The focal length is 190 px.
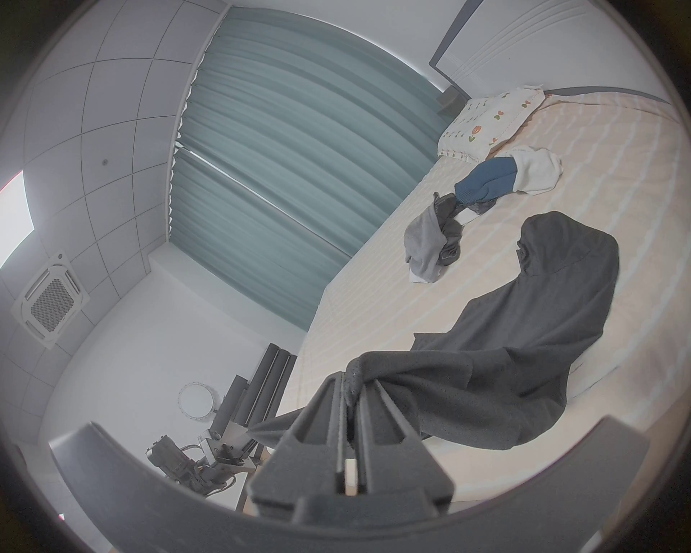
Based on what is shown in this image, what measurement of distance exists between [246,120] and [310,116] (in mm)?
639

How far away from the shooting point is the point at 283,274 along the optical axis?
91.04 inches

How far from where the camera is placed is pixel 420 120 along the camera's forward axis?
112.7 centimetres

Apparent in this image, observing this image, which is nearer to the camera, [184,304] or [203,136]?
[203,136]

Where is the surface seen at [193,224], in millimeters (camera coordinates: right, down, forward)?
(-2081, -725, 2076)

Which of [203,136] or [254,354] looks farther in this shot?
[254,354]

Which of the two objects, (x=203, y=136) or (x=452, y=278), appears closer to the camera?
(x=452, y=278)

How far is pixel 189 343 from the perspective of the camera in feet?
6.846

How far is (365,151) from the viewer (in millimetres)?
1354

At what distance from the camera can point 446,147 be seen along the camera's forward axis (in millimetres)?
842

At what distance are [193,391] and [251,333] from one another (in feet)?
3.846

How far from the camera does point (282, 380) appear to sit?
91.41 inches

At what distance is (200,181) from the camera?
5.556 ft

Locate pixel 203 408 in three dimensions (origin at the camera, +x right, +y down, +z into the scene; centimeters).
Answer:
(-183.1, 170.1, 173.5)

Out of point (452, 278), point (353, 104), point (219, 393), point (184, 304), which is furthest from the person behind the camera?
point (184, 304)

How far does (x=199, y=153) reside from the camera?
58.59 inches

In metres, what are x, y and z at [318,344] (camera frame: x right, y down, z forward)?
(-0.157, 0.402, 1.074)

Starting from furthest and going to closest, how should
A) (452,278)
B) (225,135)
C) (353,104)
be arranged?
1. (225,135)
2. (353,104)
3. (452,278)

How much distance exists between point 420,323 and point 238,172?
2093mm

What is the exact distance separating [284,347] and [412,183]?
8.861 ft

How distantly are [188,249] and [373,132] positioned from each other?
3.011m

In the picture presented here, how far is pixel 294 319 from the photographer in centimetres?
285.0

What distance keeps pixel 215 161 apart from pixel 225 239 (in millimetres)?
981
